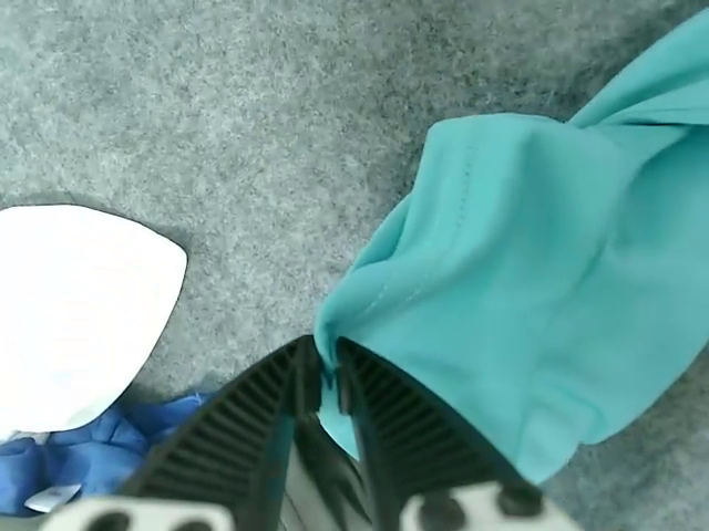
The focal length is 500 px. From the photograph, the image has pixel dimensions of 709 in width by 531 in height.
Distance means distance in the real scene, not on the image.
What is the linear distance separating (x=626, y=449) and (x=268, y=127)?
21.1 cm

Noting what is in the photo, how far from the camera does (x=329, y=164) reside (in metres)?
0.212

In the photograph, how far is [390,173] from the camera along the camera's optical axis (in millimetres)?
210

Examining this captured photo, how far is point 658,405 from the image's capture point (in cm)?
21.7

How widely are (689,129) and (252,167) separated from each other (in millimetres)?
167

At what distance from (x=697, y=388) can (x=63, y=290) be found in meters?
0.282

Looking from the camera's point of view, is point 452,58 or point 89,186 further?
point 89,186

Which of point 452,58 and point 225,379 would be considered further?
point 225,379

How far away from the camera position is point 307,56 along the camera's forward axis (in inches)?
8.08

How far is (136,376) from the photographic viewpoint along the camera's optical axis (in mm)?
246

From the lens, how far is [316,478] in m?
0.211

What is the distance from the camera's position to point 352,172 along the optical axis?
212mm

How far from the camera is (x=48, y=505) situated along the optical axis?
8.12 inches

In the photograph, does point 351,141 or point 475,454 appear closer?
point 475,454

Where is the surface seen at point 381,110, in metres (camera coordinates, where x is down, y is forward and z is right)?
(-0.064, 0.206, 0.012)

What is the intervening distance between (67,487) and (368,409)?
0.589 ft

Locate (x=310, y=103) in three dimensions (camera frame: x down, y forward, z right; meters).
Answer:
(-0.068, 0.209, -0.018)

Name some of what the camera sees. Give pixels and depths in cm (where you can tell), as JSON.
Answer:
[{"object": "white shirt", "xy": [78, 300], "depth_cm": 22.8}, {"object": "teal shirt", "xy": [521, 278]}]
